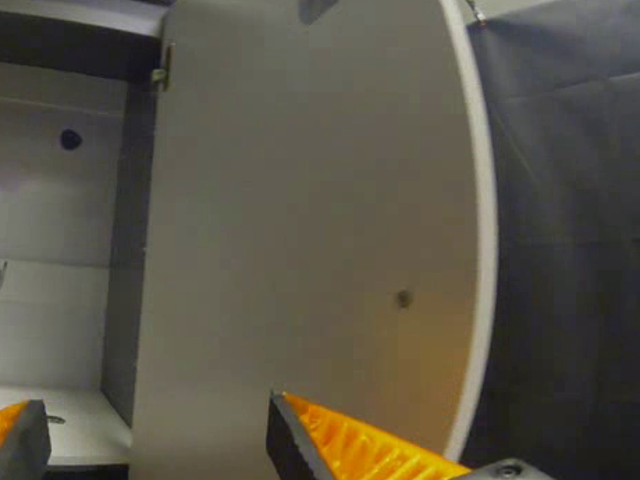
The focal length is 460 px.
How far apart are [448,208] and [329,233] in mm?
79

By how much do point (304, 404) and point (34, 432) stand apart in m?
0.092

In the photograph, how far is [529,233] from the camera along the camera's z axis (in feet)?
3.161

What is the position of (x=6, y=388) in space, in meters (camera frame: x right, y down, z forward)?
(-0.443, 0.275, 0.514)

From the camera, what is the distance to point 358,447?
4.62 inches

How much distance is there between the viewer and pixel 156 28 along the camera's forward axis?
0.483 meters

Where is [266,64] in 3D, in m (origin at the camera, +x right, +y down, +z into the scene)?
(-0.033, -0.145, 0.305)

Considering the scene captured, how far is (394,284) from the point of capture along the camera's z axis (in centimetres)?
20.8

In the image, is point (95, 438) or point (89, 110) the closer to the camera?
point (95, 438)

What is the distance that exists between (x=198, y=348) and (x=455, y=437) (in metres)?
0.240

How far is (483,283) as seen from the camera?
0.174 m

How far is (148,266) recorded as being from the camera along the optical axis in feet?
1.457

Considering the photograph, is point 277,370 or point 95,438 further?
point 95,438

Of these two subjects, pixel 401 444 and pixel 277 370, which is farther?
pixel 277 370

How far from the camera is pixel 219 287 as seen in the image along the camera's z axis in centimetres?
33.5

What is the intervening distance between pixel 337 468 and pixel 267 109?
262mm

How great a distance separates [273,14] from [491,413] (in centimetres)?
101.6

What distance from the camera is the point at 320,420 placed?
0.441 ft

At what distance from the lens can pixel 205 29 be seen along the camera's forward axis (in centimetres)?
39.1

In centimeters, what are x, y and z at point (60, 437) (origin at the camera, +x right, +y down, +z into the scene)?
(-28.6, 28.7, 42.7)

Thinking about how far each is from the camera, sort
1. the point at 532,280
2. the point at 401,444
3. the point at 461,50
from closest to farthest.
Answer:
1. the point at 401,444
2. the point at 461,50
3. the point at 532,280

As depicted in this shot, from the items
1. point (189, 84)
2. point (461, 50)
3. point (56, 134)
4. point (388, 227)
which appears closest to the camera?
point (461, 50)

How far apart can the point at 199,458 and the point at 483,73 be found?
1.148 meters
